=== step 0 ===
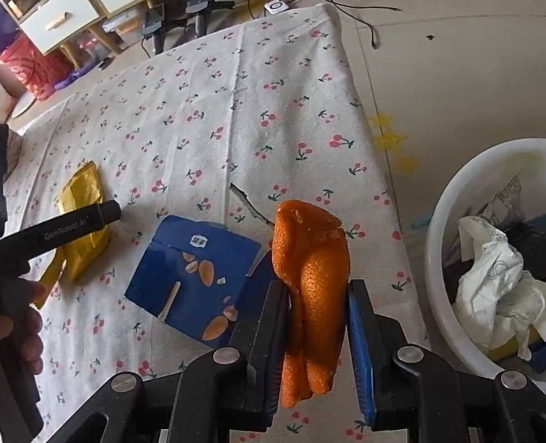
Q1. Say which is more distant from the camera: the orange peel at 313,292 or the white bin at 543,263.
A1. white bin

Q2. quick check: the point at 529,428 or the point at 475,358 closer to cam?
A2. point at 529,428

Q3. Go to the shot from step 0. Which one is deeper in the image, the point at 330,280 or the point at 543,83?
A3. point at 543,83

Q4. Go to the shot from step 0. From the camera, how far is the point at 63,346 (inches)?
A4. 10

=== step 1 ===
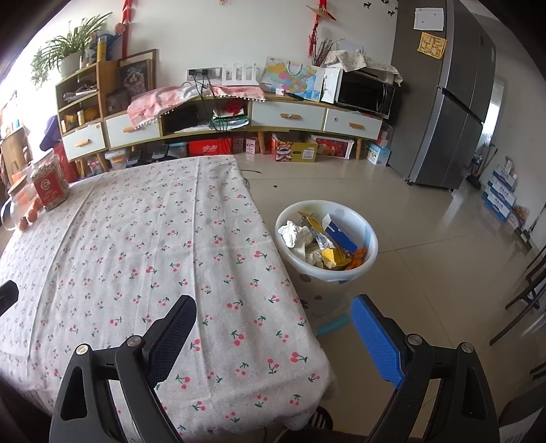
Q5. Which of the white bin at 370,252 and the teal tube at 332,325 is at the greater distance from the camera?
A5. teal tube

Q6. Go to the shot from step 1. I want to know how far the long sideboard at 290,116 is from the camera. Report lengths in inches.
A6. 45

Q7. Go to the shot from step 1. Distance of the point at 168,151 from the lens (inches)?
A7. 42

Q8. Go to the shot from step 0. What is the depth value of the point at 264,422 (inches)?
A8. 3

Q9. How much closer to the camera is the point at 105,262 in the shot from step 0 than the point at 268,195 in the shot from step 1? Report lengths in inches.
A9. 28

